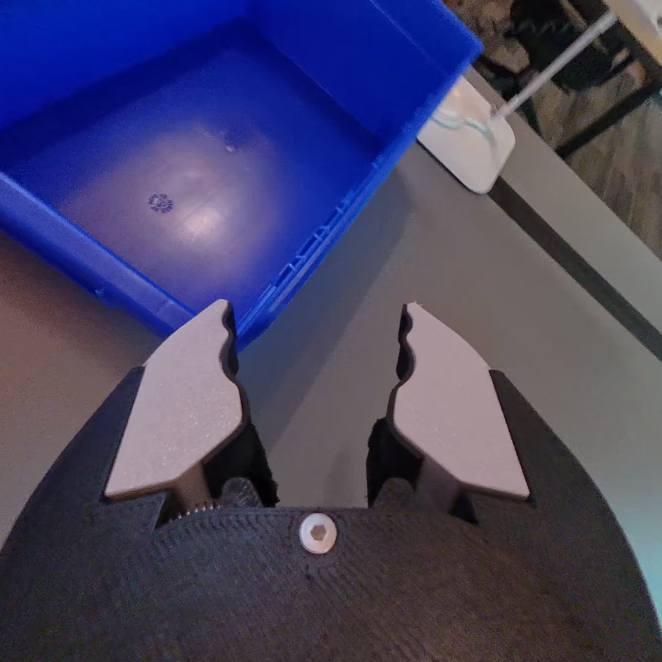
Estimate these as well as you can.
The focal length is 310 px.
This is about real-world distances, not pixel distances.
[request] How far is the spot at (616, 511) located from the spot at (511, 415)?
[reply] About 341 millimetres.
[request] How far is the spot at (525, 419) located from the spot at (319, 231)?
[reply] About 117 millimetres.
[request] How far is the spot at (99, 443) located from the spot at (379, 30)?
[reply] About 335 millimetres.
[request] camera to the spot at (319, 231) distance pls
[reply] About 154 millimetres.
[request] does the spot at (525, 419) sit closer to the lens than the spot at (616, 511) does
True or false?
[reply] True.
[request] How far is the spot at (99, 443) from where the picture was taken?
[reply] About 66 millimetres.
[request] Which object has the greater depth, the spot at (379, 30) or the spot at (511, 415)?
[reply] The spot at (379, 30).
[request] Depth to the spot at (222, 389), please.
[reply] About 81 millimetres.
